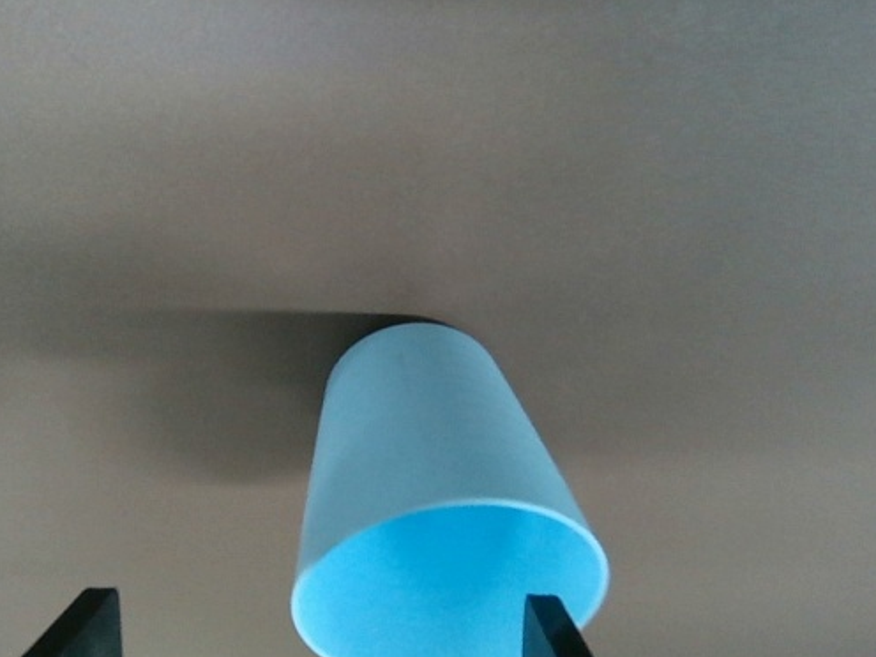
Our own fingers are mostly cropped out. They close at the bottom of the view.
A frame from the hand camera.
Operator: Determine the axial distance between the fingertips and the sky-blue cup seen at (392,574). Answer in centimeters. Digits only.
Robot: 4.4
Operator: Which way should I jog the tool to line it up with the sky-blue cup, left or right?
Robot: right
